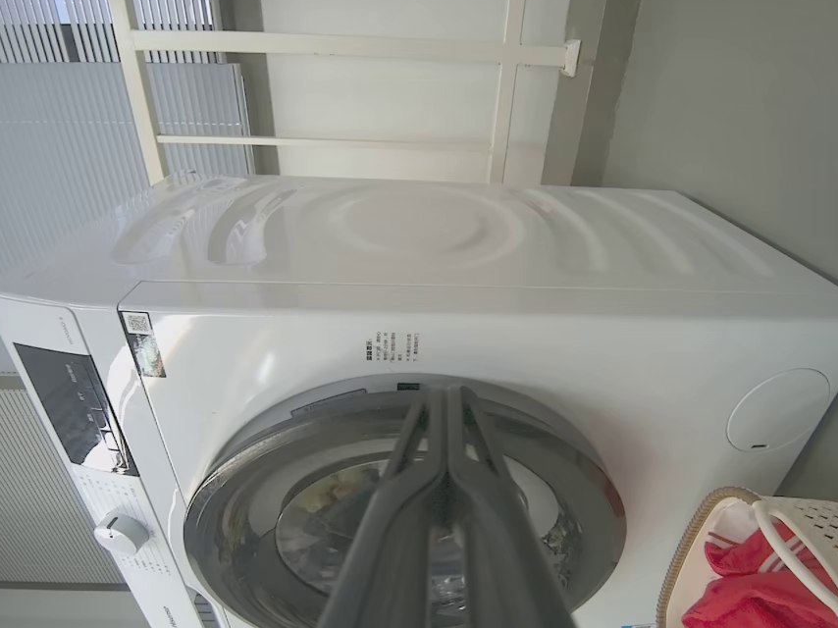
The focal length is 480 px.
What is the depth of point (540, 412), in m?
0.42
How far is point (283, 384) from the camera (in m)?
0.42
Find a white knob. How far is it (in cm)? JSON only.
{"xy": [120, 532], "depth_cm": 51.2}
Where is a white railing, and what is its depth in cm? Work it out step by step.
Location: (507, 54)
Edges: (124, 76), (516, 76)
Span in the image = 516 - 124 = 392 px
Physical span: about 77.3 cm
Depth = focal length * physical span / span in the image = 480 * 77.3 / 392 = 94.7 cm
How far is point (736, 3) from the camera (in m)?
0.62
